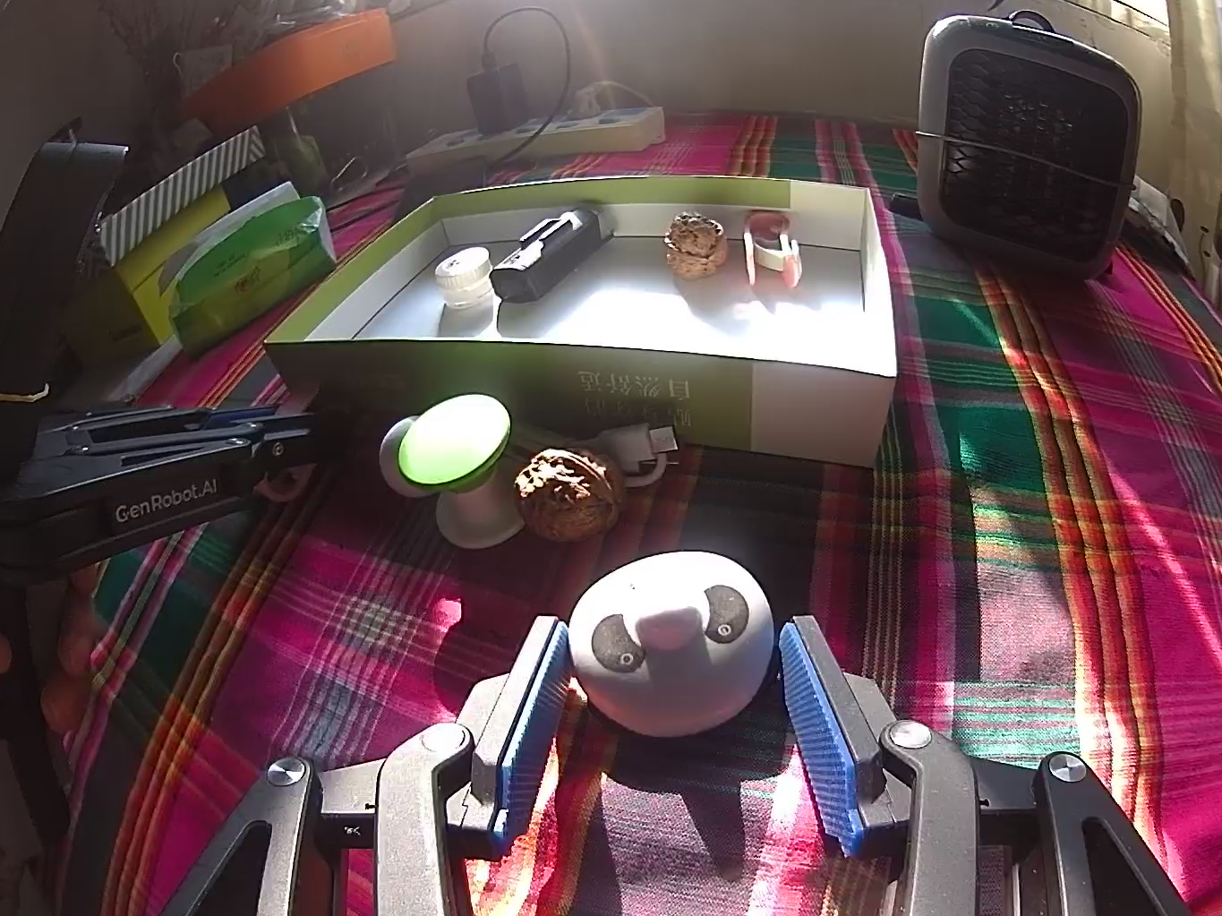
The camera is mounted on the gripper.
<question>Physically speaking, which is wider, the walnut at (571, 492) or the grey panda-faced toy?</question>
<answer>The grey panda-faced toy</answer>
<question>Is the box at (770, 370) found to the left or right of the white cap at (461, 278) in this wrist-cam image?</question>
<answer>Right</answer>
<question>Quick one: is the box at (770, 370) farther from the lens than the white cap at (461, 278), or closer?</question>
<answer>Closer</answer>
<question>To put the box at (770, 370) where the walnut is, should it go right or left in the photo?</question>
<answer>Left</answer>
<question>In relation to the white cap at (461, 278), is the grey panda-faced toy right or left in the image?</question>
<answer>Right</answer>
<question>Seen from the camera, does the white cap at (461, 278) appear closer or farther than the walnut?</question>
<answer>Farther</answer>
<question>quick one: in the image, would the white cap at (461, 278) go down or up to get to the grey panda-faced toy?</question>
<answer>Down</answer>
